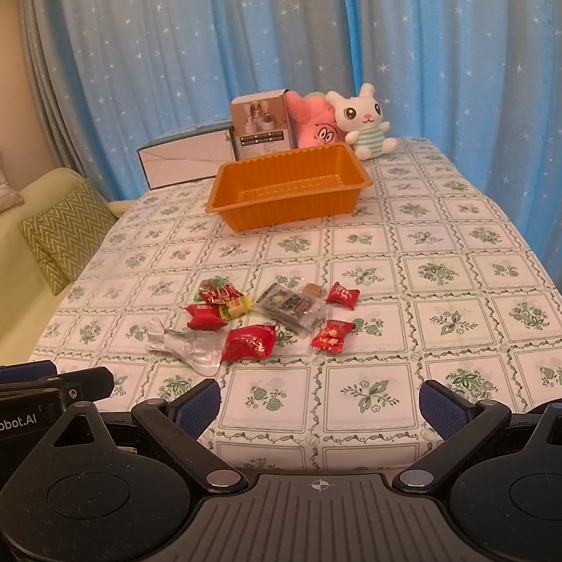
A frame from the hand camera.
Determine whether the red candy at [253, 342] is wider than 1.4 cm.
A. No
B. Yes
B
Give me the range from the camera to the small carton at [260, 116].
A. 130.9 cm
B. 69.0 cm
B
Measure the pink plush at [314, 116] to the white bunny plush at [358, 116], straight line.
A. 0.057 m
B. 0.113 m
B
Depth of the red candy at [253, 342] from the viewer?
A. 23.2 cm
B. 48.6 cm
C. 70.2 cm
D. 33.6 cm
D
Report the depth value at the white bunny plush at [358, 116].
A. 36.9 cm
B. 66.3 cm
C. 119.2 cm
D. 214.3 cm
B
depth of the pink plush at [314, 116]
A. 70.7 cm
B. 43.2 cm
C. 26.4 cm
A
